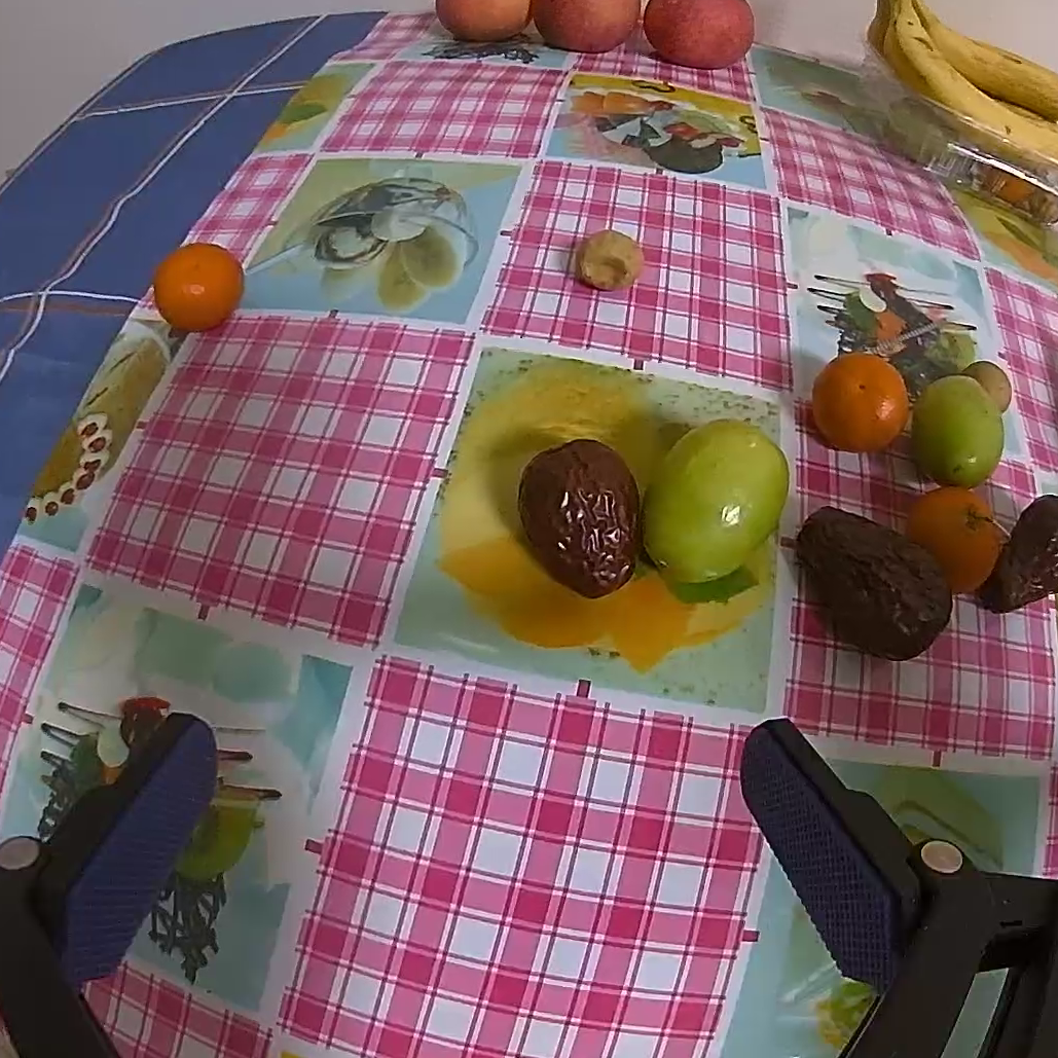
### If someone said the lone mandarin @ (198, 284) is to the right of the dark wrinkled avocado in this photo, would they be wrong?
1) yes
2) no
1)

### If you number the objects in this photo along a horizontal line so that the small beige fruit @ (608, 260) gets a smaller number than the lone mandarin @ (198, 284), do you start counting from the right or left?
1) left
2) right
2)

### If y grows downward from the top of the photo, does the small beige fruit @ (608, 260) have a smaller y than the dark wrinkled avocado?
1) no
2) yes
2)

### If you index the photo as a matrix with rows counted from the top, does the lone mandarin @ (198, 284) sit in an earlier row than the dark wrinkled avocado?
1) yes
2) no
1)

